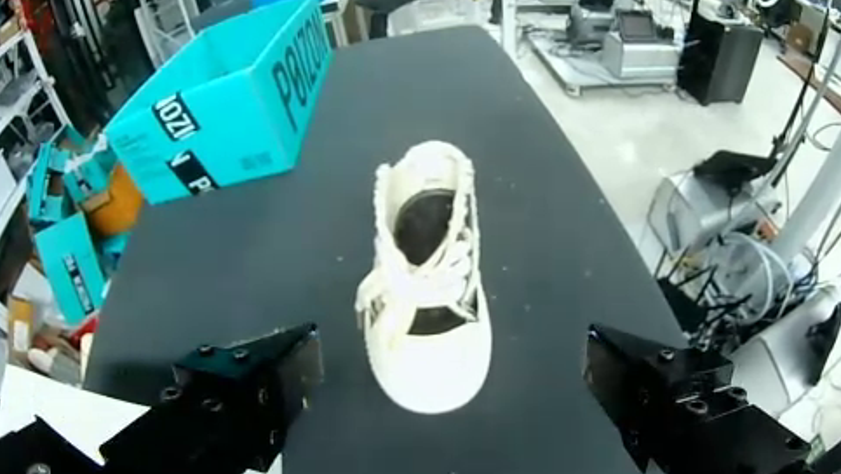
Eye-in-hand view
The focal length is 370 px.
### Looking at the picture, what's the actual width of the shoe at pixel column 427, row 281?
approx. 89 mm

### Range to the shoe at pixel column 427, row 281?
approx. 246 mm

